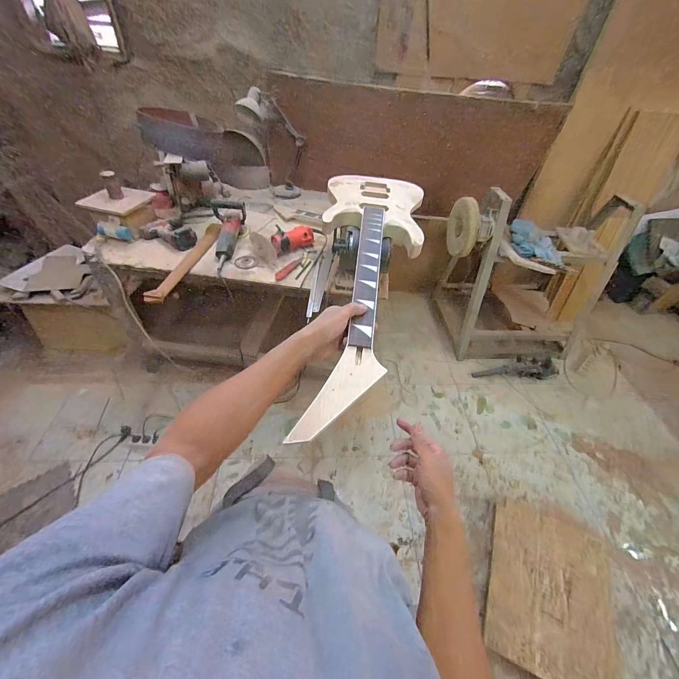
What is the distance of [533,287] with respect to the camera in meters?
2.07

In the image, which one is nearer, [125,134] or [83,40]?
[83,40]

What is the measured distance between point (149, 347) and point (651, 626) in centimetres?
215.9

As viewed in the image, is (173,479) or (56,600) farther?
(173,479)

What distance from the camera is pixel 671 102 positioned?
1439 millimetres

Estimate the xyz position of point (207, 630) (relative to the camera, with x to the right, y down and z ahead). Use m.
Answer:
(-0.073, 0.162, 0.170)

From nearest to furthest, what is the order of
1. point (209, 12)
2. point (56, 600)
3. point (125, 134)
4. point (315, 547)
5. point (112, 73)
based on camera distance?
point (56, 600) < point (315, 547) < point (209, 12) < point (112, 73) < point (125, 134)

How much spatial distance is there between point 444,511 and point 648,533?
147.7cm

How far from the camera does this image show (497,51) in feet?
4.54

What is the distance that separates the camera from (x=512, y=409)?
5.310 ft

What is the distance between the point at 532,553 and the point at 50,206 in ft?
9.36

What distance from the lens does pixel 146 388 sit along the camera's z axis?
1526 mm

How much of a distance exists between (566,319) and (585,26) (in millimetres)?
1388

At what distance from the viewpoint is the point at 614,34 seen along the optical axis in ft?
4.64

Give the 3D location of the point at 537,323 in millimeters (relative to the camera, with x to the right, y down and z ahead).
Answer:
(1351, -109, 2091)

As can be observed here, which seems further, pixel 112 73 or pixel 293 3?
pixel 112 73

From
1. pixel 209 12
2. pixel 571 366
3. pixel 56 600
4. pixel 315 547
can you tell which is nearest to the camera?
pixel 56 600

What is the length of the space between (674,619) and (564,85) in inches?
86.38

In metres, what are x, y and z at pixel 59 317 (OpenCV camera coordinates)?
(-1.368, -0.110, 1.501)

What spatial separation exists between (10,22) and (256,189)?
1.11 meters

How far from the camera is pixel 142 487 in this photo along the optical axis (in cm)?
25.1

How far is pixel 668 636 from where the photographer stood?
40.53 inches

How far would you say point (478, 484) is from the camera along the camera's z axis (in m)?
1.33
